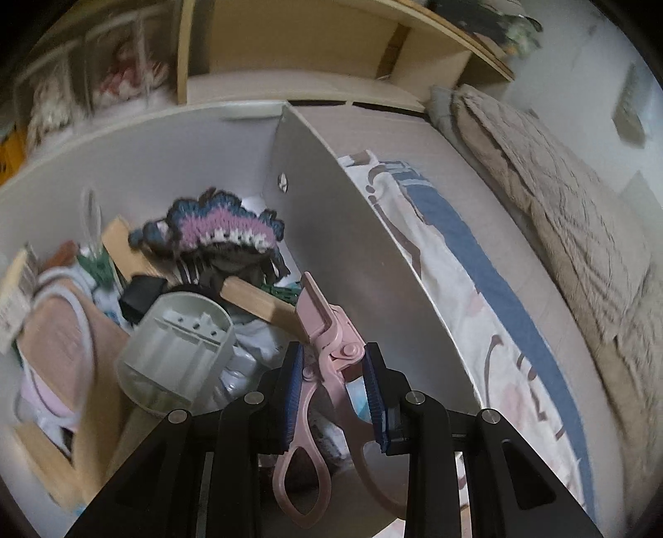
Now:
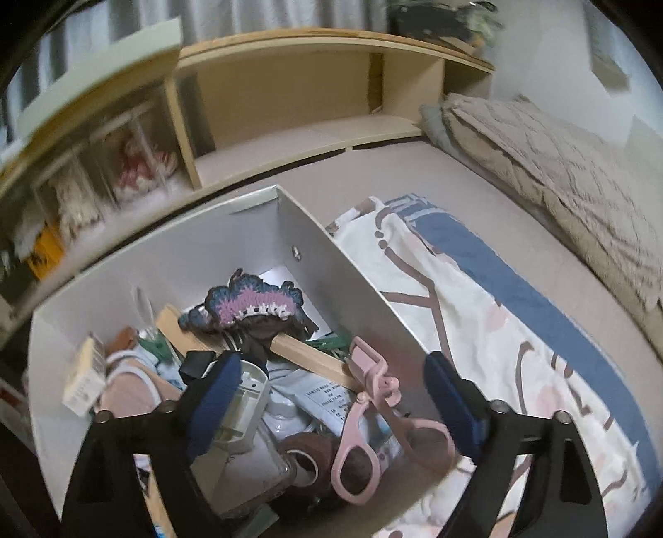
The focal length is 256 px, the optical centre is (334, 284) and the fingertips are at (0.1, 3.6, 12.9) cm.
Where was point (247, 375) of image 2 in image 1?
[207, 318]
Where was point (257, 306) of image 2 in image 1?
[228, 231]
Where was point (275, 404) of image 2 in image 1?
[236, 358]
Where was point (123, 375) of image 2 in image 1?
[52, 299]
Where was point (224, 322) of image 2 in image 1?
[185, 243]
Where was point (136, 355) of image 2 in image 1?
[72, 275]
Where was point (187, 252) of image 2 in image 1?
[158, 155]
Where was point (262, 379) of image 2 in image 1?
[225, 325]
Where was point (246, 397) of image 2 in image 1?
[201, 349]
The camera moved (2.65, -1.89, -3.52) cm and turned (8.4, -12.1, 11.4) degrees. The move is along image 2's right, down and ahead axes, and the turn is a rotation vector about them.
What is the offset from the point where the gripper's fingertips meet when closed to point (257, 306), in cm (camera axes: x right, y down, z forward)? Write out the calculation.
Match in image 1: (228, 231)
Lens distortion: too large to triangulate
Estimated depth ≈ 21.7 cm
Right of the camera ≈ -6.8 cm
Down from the camera ≈ 1.9 cm
Offset = (right, down, depth) − fingertips = (-6.8, 1.9, 21.7) − (0.1, 3.6, 12.9) = (-6.9, -1.7, 8.8) cm
Would closing now pinch that exact spot? no
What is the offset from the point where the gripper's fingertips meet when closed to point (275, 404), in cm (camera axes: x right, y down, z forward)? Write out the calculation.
Match in image 1: (236, 358)
Lens distortion: large, but it mostly cancels out here
Corrected for the turn = (236, 358) rotated by (-8.4, 12.1, -11.4) degrees = (310, 409)
Shift in x = 310 − 275 = 35 px
Pixels from centre = 310 − 334 = -24 px
Depth = (focal length × move right − pixels from centre × move ahead) / shift = (256 × 2.65 − (-24) × (-3.52)) / 35 = (678.4 − 84.48) / 35 = 593.92 / 35 = 17.0 cm
Right of the camera ≈ -4.3 cm
Down from the camera ≈ 8.9 cm
Offset = (right, down, depth) − fingertips = (-4.3, 8.9, 17.0) − (0.1, 3.6, 12.9) = (-4.4, 5.3, 4.1) cm
Would closing now pinch that exact spot? no
